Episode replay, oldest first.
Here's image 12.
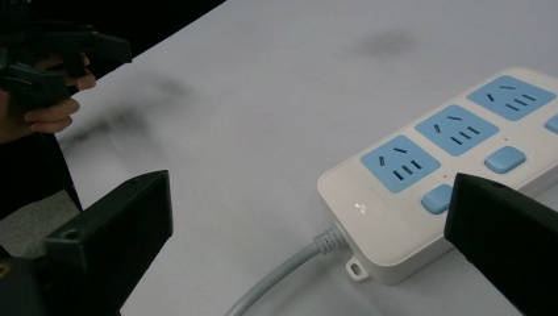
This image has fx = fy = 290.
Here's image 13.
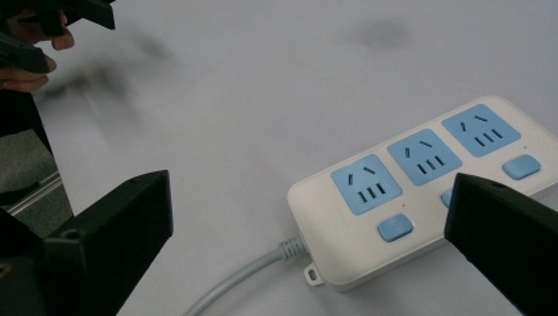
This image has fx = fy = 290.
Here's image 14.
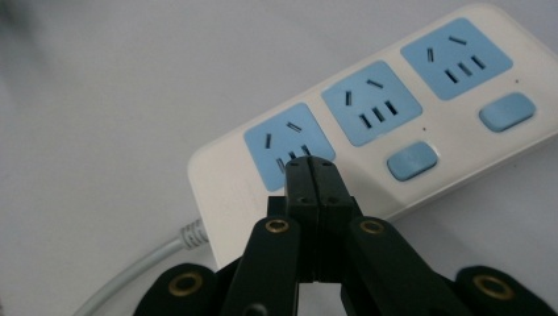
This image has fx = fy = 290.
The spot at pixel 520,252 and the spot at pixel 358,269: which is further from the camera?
spot at pixel 520,252

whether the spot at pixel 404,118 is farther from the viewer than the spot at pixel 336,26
No

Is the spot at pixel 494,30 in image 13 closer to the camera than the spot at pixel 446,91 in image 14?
No

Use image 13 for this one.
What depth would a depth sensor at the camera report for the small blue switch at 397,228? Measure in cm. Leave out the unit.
16.4

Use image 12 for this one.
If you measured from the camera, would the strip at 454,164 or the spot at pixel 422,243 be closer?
spot at pixel 422,243

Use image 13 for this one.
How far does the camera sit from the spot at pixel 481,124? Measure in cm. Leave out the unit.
18.7

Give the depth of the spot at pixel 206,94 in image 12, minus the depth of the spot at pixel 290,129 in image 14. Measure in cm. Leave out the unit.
22.6

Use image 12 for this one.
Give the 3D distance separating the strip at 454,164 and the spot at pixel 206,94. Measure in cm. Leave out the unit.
28.9

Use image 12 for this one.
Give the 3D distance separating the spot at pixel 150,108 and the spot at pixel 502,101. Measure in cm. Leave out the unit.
37.5

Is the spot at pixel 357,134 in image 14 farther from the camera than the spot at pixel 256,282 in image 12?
No

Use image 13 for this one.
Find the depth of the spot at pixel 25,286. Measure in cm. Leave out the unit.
4.7

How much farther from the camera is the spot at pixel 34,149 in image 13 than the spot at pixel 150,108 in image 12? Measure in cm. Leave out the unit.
114.0

